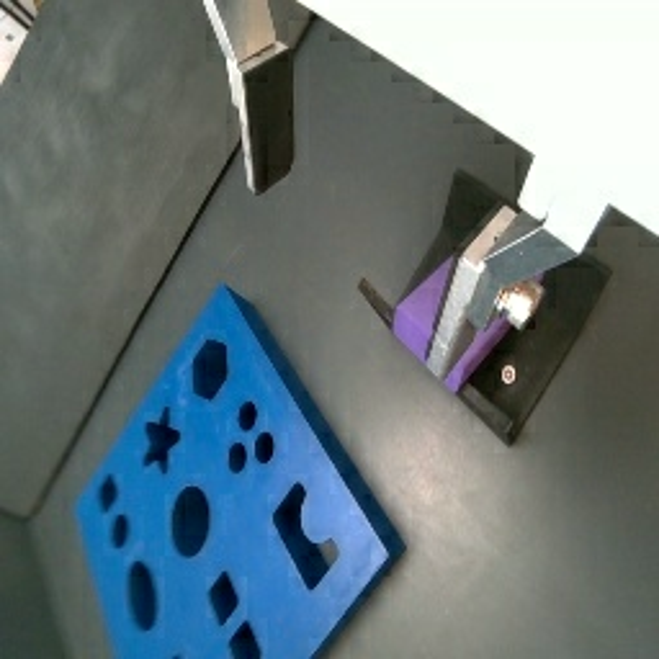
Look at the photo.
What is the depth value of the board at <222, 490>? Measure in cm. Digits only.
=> 33
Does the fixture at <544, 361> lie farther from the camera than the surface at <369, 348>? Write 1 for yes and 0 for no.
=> 0
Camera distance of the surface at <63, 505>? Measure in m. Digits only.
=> 0.48
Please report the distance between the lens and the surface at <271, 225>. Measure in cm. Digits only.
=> 43
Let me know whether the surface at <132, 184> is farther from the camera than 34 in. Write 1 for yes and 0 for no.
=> 0
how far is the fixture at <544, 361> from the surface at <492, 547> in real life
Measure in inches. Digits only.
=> 4
